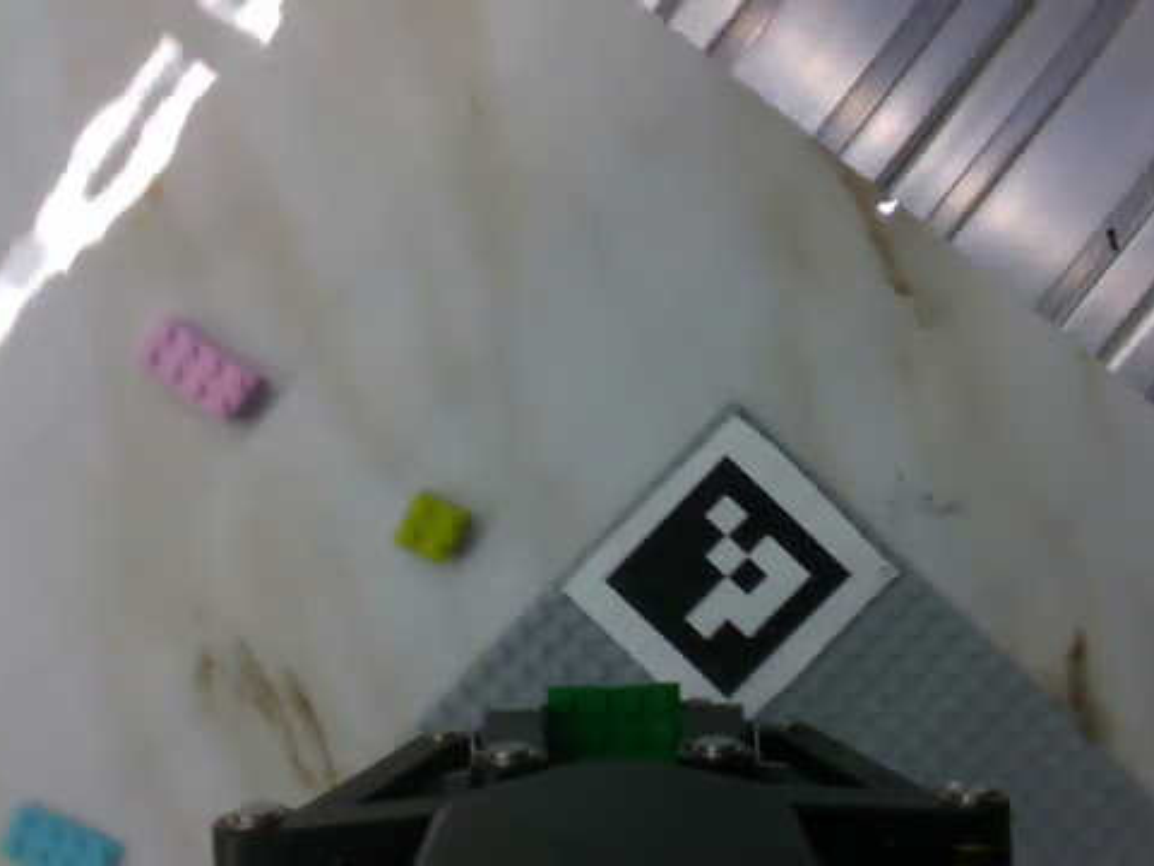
Let's figure out how wide the pink brick is.
Answer: 17 mm
What is the longest measurement of the pink brick?
Answer: 32 mm
